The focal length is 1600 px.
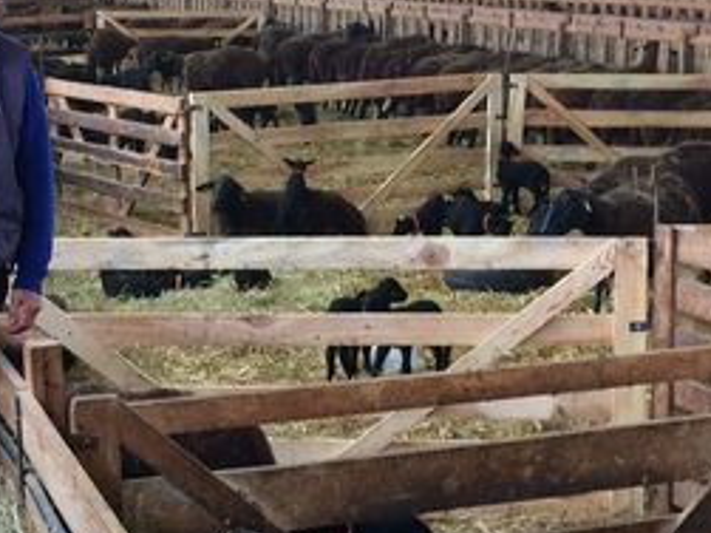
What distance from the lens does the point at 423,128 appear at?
13.7 metres

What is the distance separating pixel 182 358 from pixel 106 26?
597 inches

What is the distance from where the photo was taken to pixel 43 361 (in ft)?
14.9

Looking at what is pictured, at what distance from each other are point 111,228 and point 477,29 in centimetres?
986

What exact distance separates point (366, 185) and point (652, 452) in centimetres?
860

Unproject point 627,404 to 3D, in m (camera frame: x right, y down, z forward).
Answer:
(1.14, 0.58, 6.75)

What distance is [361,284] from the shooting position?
1177 cm

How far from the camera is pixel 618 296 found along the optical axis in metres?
6.69

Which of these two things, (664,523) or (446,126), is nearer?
(664,523)

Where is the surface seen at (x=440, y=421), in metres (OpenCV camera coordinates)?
(0.41, 0.75, 7.73)

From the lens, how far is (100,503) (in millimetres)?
3738

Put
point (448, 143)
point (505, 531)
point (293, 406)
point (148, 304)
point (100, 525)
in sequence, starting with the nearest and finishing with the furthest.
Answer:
point (100, 525), point (293, 406), point (505, 531), point (148, 304), point (448, 143)

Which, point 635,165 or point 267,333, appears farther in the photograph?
point 635,165

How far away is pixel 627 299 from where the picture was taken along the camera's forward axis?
667 cm

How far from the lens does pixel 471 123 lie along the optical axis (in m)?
14.2

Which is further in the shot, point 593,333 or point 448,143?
point 448,143

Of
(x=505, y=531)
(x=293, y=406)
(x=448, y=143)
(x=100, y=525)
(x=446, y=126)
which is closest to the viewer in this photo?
(x=100, y=525)

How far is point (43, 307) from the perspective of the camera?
6023 mm

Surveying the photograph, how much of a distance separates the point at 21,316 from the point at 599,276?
2.52m

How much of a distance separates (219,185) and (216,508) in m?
7.86

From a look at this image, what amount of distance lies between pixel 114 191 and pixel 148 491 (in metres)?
9.80

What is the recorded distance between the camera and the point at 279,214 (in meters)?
11.9

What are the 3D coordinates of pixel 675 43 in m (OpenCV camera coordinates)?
(3.48, -2.41, 17.69)
